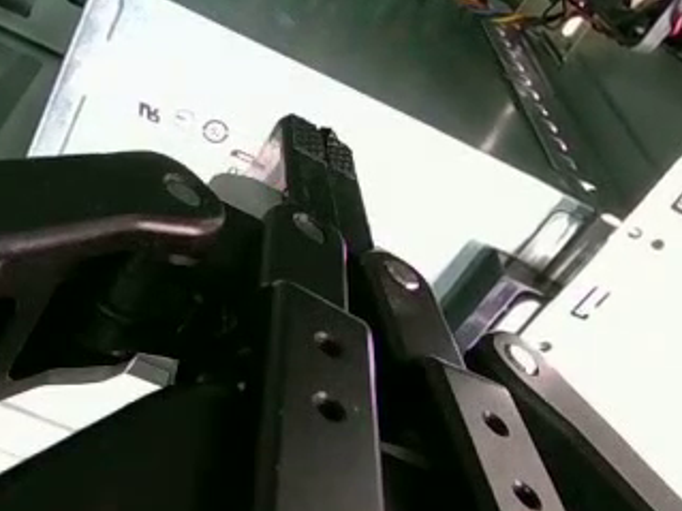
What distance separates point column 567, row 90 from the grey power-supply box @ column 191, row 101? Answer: The direct distance between point column 567, row 90 and the grey power-supply box @ column 191, row 101 works out to 0.147 m.
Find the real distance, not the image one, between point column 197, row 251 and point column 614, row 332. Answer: distance from point column 197, row 251 to point column 614, row 332 is roughly 0.386 m
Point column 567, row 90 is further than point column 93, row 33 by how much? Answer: Seen from the camera, point column 567, row 90 lies further off than point column 93, row 33 by about 0.103 m.
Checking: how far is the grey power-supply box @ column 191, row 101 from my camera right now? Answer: The range from the camera to the grey power-supply box @ column 191, row 101 is 0.206 m.
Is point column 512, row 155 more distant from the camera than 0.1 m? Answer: yes
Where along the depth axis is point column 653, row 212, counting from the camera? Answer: Point column 653, row 212 is at a depth of 0.211 m.
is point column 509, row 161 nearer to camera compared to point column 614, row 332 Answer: yes
